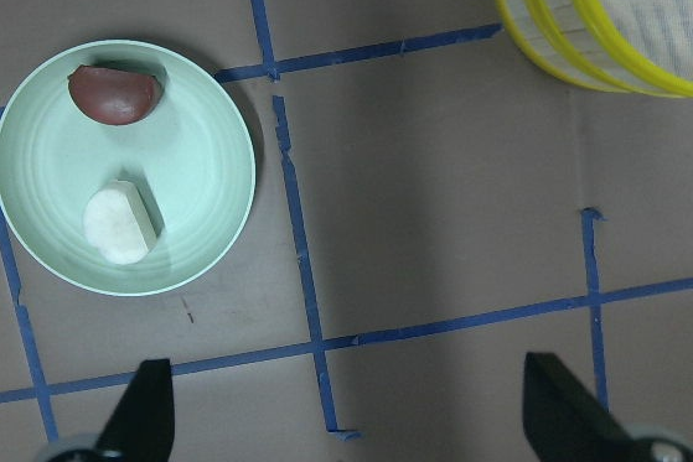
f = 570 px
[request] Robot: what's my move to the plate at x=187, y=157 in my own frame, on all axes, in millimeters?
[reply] 104 mm to the left, then 30 mm up, then 305 mm forward.
